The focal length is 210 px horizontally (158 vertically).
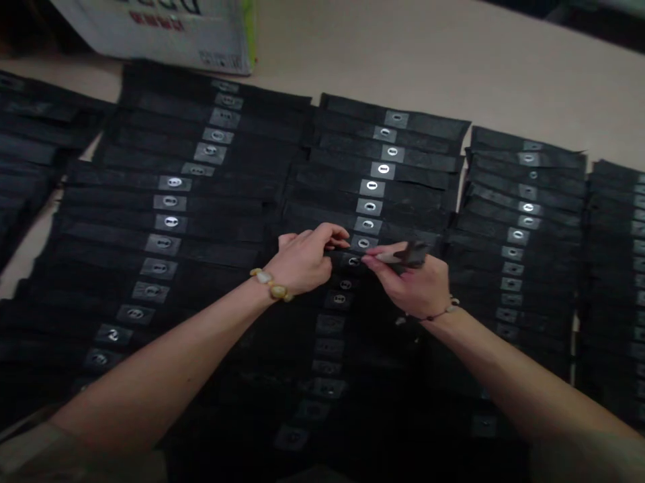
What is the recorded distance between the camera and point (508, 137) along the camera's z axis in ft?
1.339

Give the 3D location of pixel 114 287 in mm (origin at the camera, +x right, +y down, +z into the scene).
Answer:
(-262, 78, 264)

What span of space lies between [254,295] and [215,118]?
34.7 centimetres

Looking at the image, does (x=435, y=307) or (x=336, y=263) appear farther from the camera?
(x=336, y=263)

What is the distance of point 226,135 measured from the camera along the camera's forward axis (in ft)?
1.043

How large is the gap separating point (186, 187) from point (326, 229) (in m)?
0.216

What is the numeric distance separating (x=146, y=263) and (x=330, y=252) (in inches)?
9.64

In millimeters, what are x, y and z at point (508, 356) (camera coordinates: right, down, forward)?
(184, 151, 212)

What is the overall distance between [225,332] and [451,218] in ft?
1.271

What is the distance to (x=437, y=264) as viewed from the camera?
0.232m

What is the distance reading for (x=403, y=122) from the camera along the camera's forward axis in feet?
1.210

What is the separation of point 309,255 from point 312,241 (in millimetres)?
25

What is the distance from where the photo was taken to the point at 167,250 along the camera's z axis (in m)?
0.279

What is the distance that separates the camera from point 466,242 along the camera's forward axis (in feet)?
1.161

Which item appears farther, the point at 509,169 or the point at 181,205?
the point at 509,169

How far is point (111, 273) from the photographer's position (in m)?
0.267

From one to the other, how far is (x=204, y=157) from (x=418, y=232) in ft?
1.185

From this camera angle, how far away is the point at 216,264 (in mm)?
287

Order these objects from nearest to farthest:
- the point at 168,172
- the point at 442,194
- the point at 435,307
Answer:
the point at 435,307 < the point at 168,172 < the point at 442,194

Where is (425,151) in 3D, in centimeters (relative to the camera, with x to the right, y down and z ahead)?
(17.9, -20.8, 37.3)

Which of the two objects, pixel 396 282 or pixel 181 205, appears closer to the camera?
pixel 396 282

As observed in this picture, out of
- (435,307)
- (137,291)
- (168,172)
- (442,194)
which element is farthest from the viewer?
(442,194)

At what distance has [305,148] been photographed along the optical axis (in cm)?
33.4
